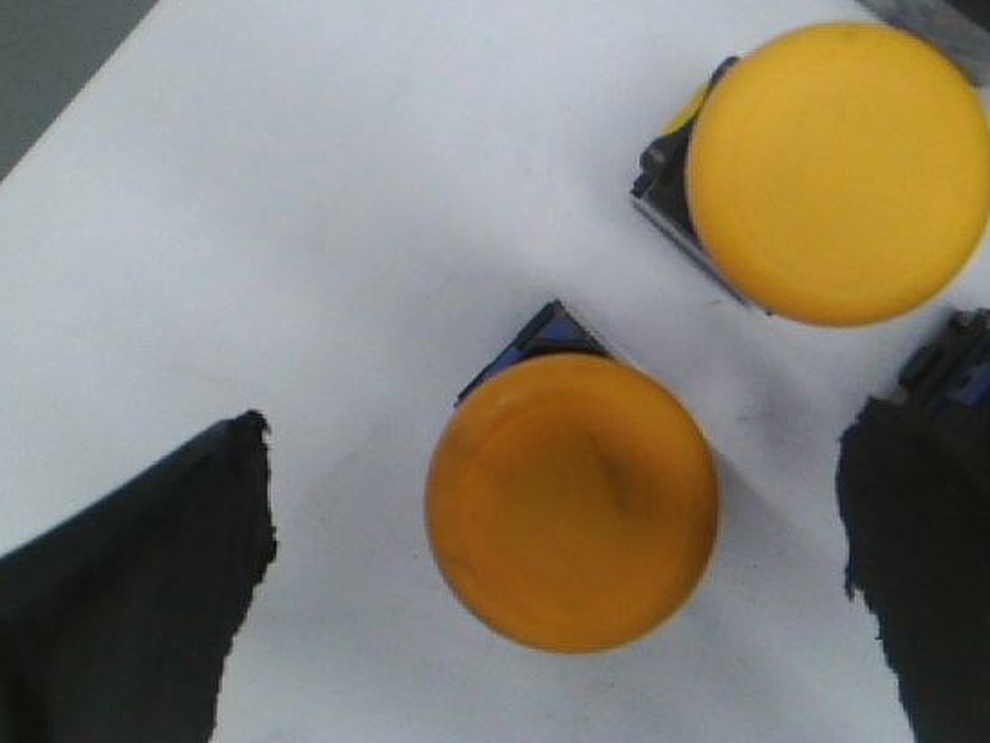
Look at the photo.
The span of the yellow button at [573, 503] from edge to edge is 4 centimeters.
